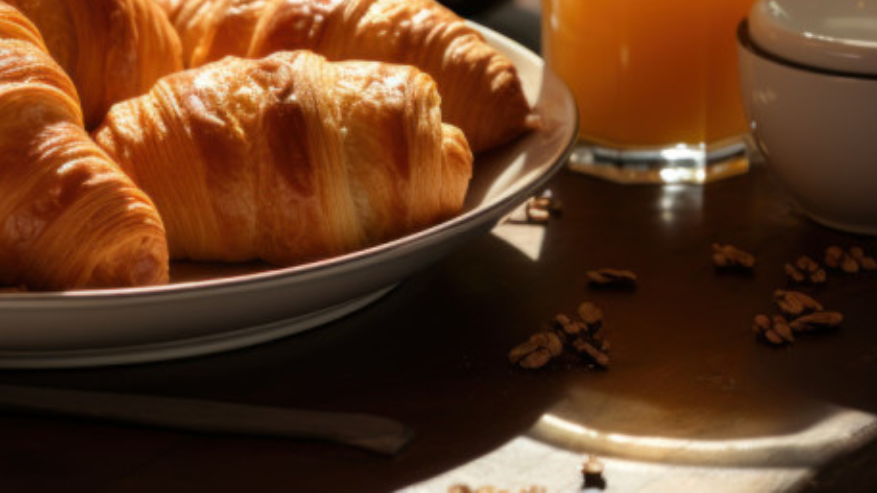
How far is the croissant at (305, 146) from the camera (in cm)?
92.7
